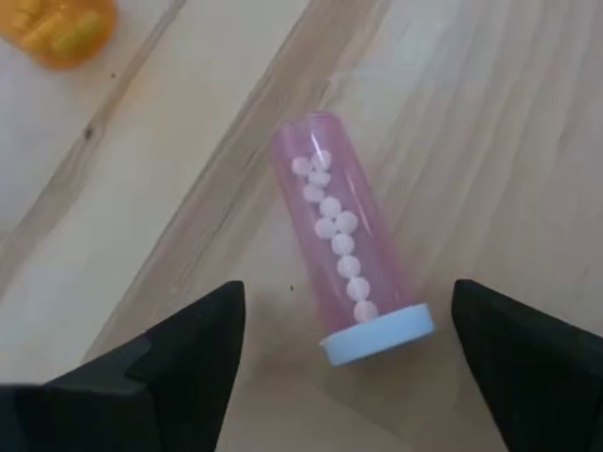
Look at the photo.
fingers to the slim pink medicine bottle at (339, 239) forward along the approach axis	8 mm
